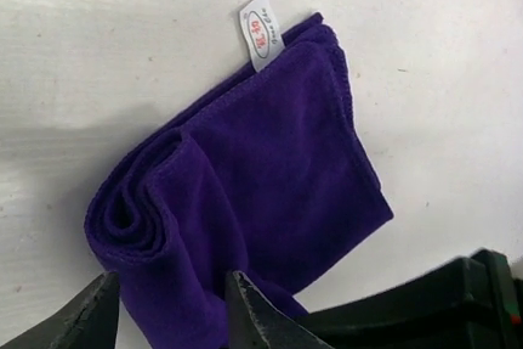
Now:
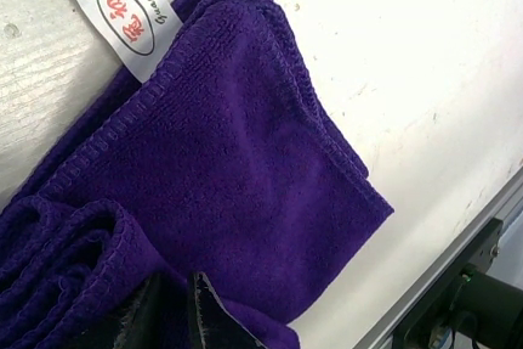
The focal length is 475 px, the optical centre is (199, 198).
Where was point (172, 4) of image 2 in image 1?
[282, 34]
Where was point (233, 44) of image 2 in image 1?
[309, 64]
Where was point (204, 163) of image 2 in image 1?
[277, 128]
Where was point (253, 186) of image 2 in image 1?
[299, 158]
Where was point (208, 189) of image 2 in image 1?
[275, 145]
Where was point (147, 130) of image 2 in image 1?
[255, 93]
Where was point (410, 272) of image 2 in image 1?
hidden
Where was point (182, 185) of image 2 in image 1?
[263, 135]
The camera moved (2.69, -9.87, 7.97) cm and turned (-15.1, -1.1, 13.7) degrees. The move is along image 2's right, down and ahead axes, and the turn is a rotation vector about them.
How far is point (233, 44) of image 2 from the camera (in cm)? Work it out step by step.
In image 1: (309, 64)
Lens distortion: small
With the camera's turn undone = (309, 64) rotated by (15.1, 1.1, -13.7) degrees = (278, -114)
Parallax in y = -114 − 44 = -158 px
Pixels from centre = -114 − 198 = -312 px
Depth = (focal length × move down − pixels from centre × move ahead) ÷ parallax = (475 × (-9.87) − (-312) × 7.97) ÷ (-158) = (-4688.25 − (-2486.64)) ÷ (-158) = -2201.61 ÷ (-158) = 13.9 cm
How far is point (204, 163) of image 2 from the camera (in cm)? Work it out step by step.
In image 1: (277, 128)
Lens distortion: small
With the camera's turn undone = (277, 128) rotated by (15.1, 1.1, -13.7) degrees = (257, -27)
Parallax in y = -27 − 163 = -190 px
Pixels from centre = -27 − 198 = -225 px
Depth = (focal length × move down − pixels from centre × move ahead) ÷ parallax = (475 × (-9.87) − (-225) × 7.97) ÷ (-190) = (-4688.25 − (-1793.25)) ÷ (-190) = -2895 ÷ (-190) = 15.2 cm
